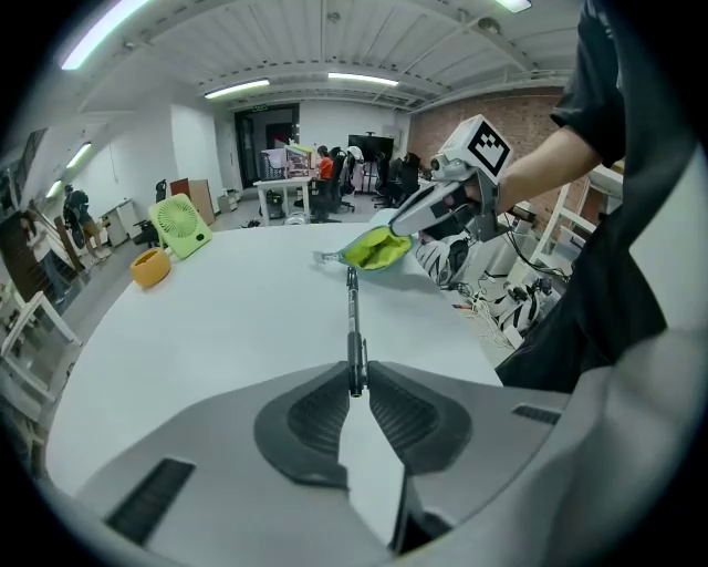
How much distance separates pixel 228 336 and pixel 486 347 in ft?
4.938

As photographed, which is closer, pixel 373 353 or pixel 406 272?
pixel 373 353

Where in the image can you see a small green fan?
[180, 223]

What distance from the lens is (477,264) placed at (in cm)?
149.5

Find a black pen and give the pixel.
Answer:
(355, 322)

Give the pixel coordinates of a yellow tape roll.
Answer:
[149,266]

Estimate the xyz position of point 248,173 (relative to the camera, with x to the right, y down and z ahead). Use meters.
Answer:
(-3.001, -3.121, 3.775)

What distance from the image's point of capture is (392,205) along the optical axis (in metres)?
3.252

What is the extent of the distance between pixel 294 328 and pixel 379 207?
3826 mm

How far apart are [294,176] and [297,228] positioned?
1.646 m

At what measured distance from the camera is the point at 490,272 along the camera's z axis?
5.423ft

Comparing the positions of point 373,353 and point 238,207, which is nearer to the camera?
point 373,353

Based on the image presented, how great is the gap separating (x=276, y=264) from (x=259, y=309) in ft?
0.387

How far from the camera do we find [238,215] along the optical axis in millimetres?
2887

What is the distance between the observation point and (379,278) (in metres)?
0.290

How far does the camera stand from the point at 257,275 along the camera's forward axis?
0.277 meters

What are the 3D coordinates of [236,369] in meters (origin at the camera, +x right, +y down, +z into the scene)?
(-0.128, 0.094, 0.147)

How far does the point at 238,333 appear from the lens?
182 mm

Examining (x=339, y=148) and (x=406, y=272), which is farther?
(x=339, y=148)

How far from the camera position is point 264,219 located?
168.8 cm
